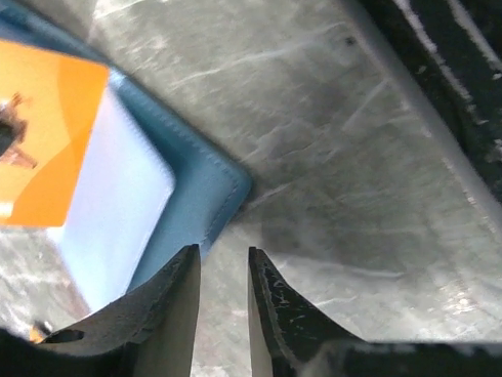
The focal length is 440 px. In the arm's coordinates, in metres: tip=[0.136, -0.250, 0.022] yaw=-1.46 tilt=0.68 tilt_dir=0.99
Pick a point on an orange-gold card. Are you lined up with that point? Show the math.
Orange-gold card: at (36, 87)
Where the gripper would land if it went straight down: (244, 240)
Error right in the picture ≈ -0.068 m
Error up in the picture ≈ 0.051 m
Picture right, in the arm's axes = (cos(yaw), sin(yaw)) = (cos(-1.46), sin(-1.46)) = (0.111, -0.994)
Picture up, in the arm's axes = (-sin(yaw), cos(yaw)) = (0.994, 0.111)
Move = error right × picture right + error up × picture up = -0.068 × (0.111, -0.994) + 0.051 × (0.994, 0.111) = (0.043, 0.073) m
New position = tip + move = (0.136, -0.250) + (0.043, 0.073) = (0.179, -0.177) m
Length of the move = √(0.043² + 0.073²) = 0.085 m
Lined up (within 0.02 m)? 0.085 ≥ 0.02, so no
